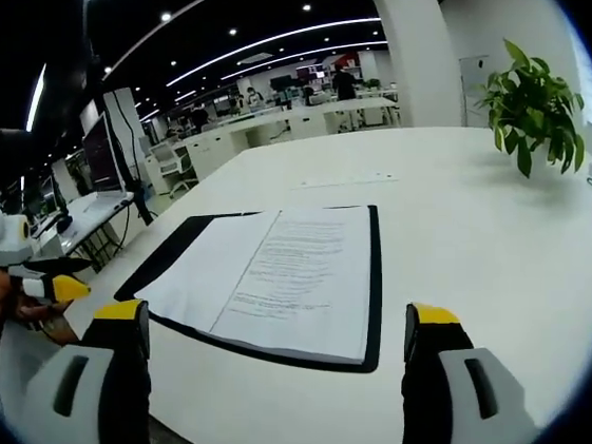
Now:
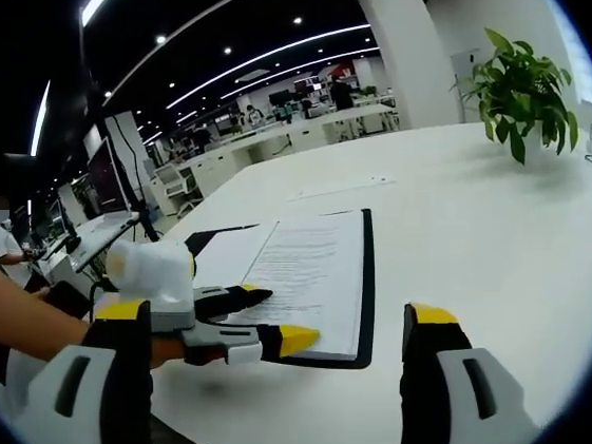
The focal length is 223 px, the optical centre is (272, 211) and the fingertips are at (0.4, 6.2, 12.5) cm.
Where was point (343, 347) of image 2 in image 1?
[351, 351]
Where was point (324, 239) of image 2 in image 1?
[330, 235]
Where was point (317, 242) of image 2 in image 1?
[322, 236]
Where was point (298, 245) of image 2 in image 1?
[302, 238]
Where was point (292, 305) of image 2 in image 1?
[298, 303]
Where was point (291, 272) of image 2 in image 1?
[296, 267]
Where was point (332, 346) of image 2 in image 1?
[340, 349]
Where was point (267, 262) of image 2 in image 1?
[269, 254]
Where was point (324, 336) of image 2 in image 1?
[331, 339]
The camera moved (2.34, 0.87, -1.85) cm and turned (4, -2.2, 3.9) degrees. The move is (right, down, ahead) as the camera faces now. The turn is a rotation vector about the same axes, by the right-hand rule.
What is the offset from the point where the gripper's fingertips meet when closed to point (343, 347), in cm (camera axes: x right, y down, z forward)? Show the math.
In image 1: (351, 351)
Lens distortion: too large to triangulate
Depth by eye ~ 18.6 cm
Right of the camera ~ 7.1 cm
Down from the camera ~ 13.7 cm
From the fingertips = (right, down, depth) - fingertips = (7.1, 13.7, 18.6) - (0.4, 6.2, 12.5) = (6.7, 7.5, 6.1) cm
Would closing now pinch that exact spot? no
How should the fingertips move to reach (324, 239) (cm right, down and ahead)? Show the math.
In image 1: (330, 235)
Lens distortion: small
Without the rotation = (330, 235) rotated by (-4, 2.2, -3.9) degrees = (342, 247)
Disparity in x = 342 - 324 = 18 px
Pixels from centre = 342 - 272 = 70 px
Depth = (focal length * move right - pixels from centre * move ahead) / disparity = (223 * 2.34 - 70 * (-1.85)) / 18 = (521.82 - (-129.5)) / 18 = 651.32 / 18 = 36.2 cm
Right of the camera ~ 8.6 cm
Down from the camera ~ 4.8 cm
From the fingertips = (right, down, depth) - fingertips = (8.6, 4.8, 36.2) - (0.4, 6.2, 12.5) = (8.2, -1.4, 23.7) cm
Would closing now pinch that exact spot? no
